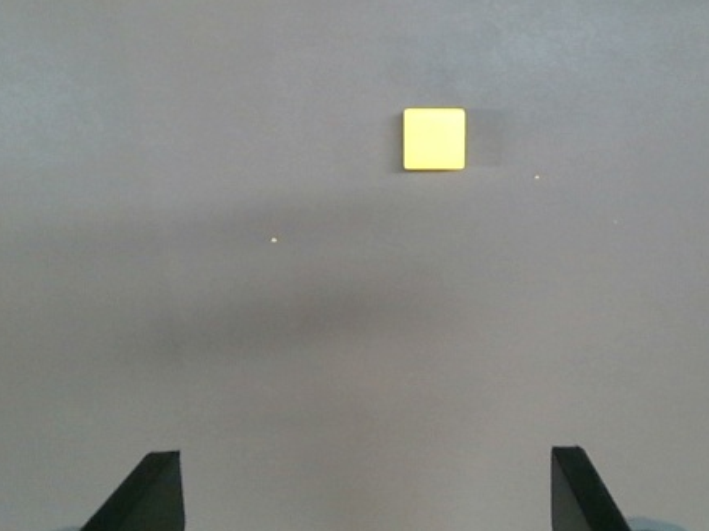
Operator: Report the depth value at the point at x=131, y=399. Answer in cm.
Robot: About 64.9 centimetres
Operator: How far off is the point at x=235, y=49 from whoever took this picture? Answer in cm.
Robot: About 55.0 centimetres
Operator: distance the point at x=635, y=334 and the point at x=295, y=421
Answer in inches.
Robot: About 13.3 inches
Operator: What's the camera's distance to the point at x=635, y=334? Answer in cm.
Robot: About 56.5 centimetres
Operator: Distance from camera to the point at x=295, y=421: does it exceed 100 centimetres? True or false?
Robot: False
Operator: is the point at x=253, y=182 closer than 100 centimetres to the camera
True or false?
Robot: True
